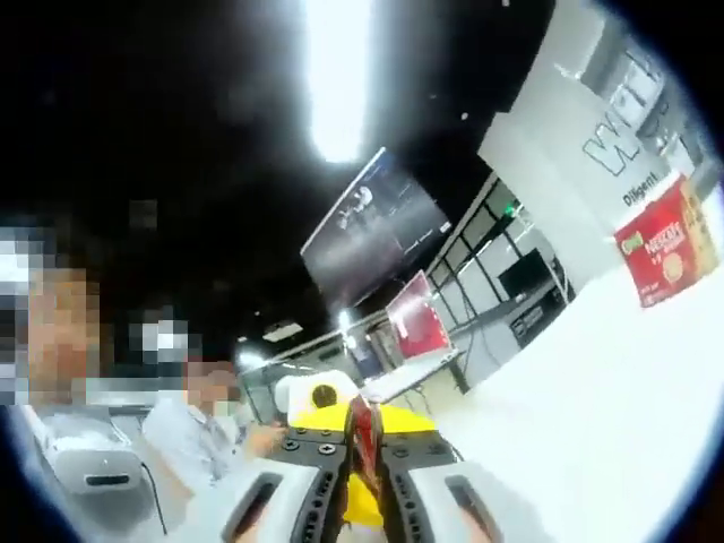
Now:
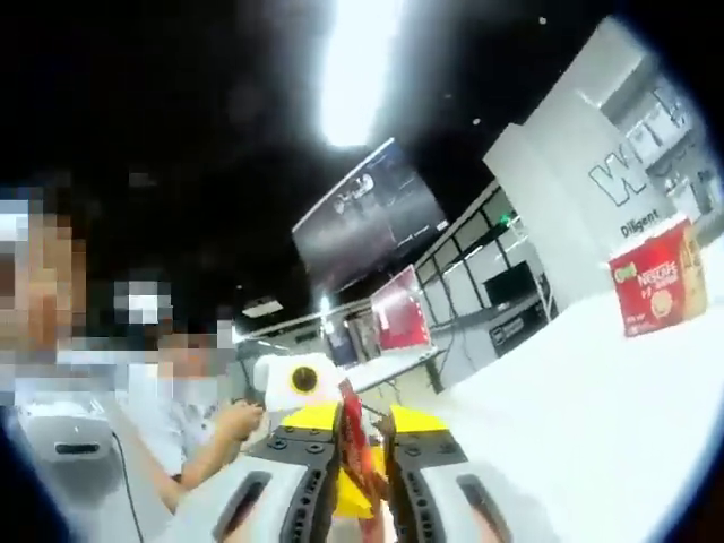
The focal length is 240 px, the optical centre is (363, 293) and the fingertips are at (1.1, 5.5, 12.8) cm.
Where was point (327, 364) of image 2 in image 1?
[344, 380]
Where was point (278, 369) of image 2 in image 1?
[298, 389]
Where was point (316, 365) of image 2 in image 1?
[334, 383]
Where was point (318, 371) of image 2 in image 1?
[337, 388]
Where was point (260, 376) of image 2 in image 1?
[281, 397]
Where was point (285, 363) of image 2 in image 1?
[304, 383]
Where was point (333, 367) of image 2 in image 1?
[350, 382]
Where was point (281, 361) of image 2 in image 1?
[300, 381]
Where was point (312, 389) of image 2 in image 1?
[332, 405]
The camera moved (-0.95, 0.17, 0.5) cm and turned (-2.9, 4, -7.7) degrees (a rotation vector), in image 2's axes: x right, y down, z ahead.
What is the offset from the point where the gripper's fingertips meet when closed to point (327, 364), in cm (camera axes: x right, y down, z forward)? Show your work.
Match in image 1: (344, 380)
Lens distortion: small
With the camera's turn undone = (344, 380) rotated by (2.9, -4, 7.7) degrees = (317, 363)
Parallax in x = 317 - 327 = -10 px
Pixels from centre = 317 - 363 = -46 px
Depth = (focal length * move right - pixels from centre * move ahead) / parallax = (240 * (-0.95) - (-46) * 0.5) / (-10) = (-228 - (-23)) / (-10) = -205 / (-10) = 20.5 cm
Right of the camera ≈ -3.2 cm
Down from the camera ≈ 6.4 cm
From the fingertips = (right, down, depth) - fingertips = (-3.2, 6.4, 20.5) - (1.1, 5.5, 12.8) = (-4.3, 0.9, 7.7) cm
Would the fingertips close on that exact spot? no
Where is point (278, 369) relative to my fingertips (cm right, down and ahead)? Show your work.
Match in image 1: (298, 389)
Lens distortion: small
With the camera's turn undone = (298, 389) rotated by (2.9, -4, 7.7) degrees = (269, 367)
Parallax in x = 269 - 278 = -9 px, too small to triangulate
Depth ≈ 19.8 cm
Right of the camera ≈ -7.6 cm
Down from the camera ≈ 6.8 cm
From the fingertips = (right, down, depth) - fingertips = (-7.6, 6.8, 19.8) - (1.1, 5.5, 12.8) = (-8.7, 1.3, 7.0) cm
Would the fingertips close on that exact spot? no
